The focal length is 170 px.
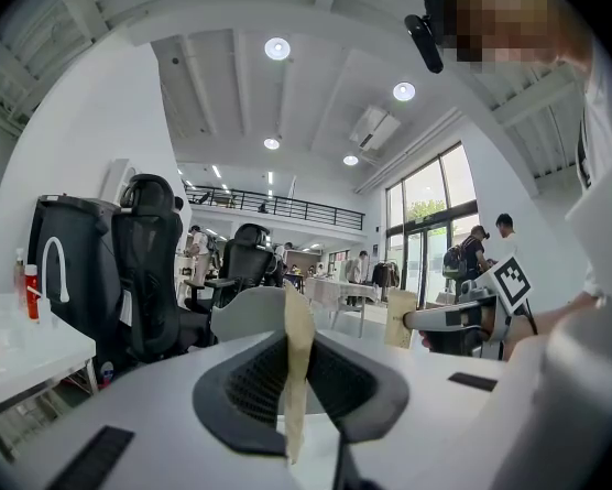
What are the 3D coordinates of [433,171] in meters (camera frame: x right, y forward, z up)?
(3.607, 3.931, 2.083)

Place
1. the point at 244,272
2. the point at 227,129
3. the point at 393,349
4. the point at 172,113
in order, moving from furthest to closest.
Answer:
the point at 227,129, the point at 172,113, the point at 244,272, the point at 393,349

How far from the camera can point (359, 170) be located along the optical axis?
20.112ft

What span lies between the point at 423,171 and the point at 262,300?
5.771 m

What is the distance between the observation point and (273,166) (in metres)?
5.488

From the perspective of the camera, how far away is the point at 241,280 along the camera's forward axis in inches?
46.41

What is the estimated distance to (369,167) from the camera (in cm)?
582.9

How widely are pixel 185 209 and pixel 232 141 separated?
337.7 centimetres

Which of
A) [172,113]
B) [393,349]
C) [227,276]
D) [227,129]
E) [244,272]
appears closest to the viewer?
[393,349]

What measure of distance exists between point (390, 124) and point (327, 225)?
11.997 ft

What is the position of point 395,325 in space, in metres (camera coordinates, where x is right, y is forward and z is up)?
(0.133, 0.215, -0.116)

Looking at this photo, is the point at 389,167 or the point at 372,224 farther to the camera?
the point at 372,224

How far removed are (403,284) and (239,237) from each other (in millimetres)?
5012

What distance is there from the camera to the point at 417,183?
14.690ft

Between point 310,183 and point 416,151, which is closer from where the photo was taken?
point 416,151

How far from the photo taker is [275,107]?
4264 millimetres

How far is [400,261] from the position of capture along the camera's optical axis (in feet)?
15.914

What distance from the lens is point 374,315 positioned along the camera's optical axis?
11.469 feet

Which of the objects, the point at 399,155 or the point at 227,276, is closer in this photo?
the point at 227,276

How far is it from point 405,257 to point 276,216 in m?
4.291

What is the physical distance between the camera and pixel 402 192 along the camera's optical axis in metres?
5.042

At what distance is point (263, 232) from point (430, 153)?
199.32 inches

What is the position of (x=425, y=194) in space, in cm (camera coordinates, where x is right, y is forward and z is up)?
(343.1, 418.8, 145.7)
